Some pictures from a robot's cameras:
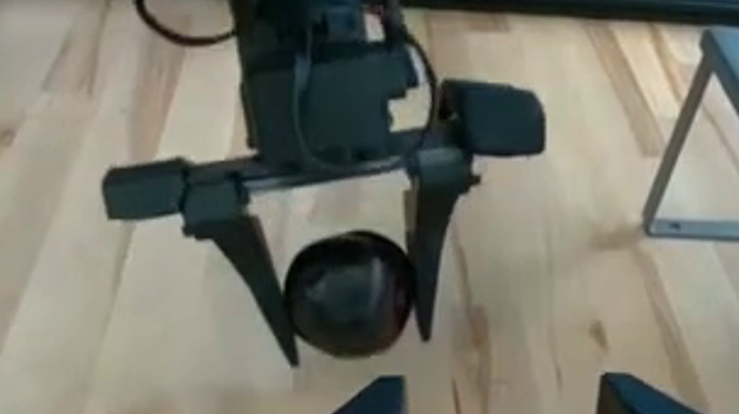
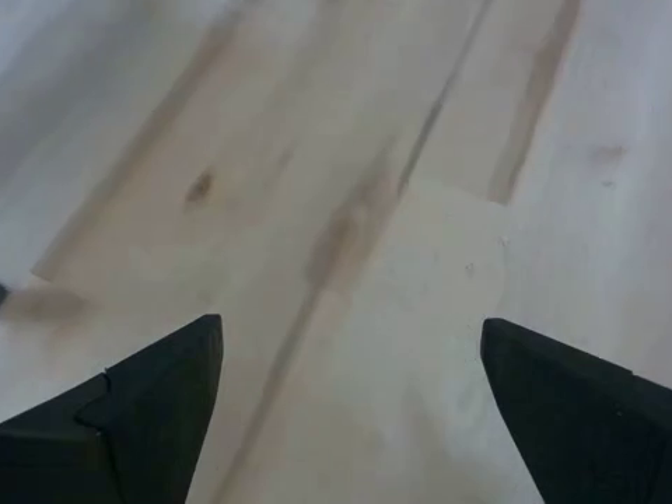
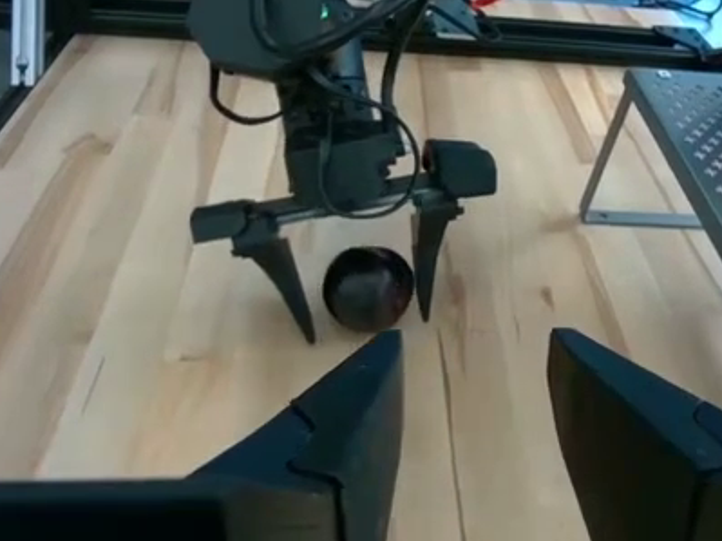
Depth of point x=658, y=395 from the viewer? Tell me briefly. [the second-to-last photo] In camera coordinates, point x=658, y=395 has a depth of 7.0 centimeters.
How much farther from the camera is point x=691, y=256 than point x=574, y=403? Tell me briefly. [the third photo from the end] Depth-wise, point x=691, y=256 exceeds point x=574, y=403 by 8.9 centimeters.
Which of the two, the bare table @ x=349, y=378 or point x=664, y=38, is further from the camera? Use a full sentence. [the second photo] Of the bare table @ x=349, y=378 and point x=664, y=38, the more remote from the camera is point x=664, y=38.
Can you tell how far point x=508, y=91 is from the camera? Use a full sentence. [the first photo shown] Relative to the camera, point x=508, y=91 sits at a depth of 34.7 centimeters.
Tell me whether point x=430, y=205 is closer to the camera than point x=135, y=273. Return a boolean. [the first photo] True
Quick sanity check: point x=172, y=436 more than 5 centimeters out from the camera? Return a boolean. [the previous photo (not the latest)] True
